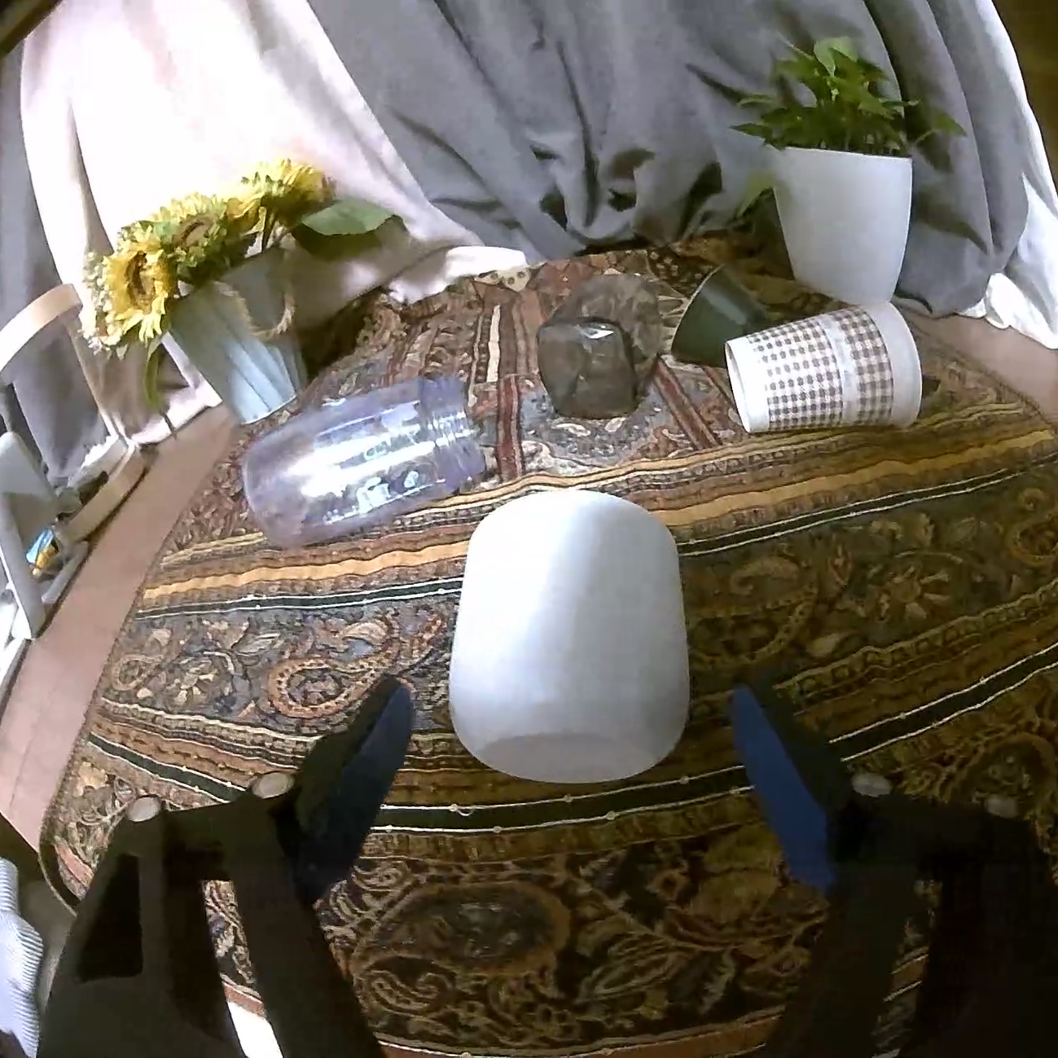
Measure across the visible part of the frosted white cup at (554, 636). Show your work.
True span ≈ 6.2 cm
Endpoints: (454, 636), (687, 636)
Span in pixels = 687 - 454 = 233 px
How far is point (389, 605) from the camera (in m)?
0.217
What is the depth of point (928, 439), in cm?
22.7
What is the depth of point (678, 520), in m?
0.221
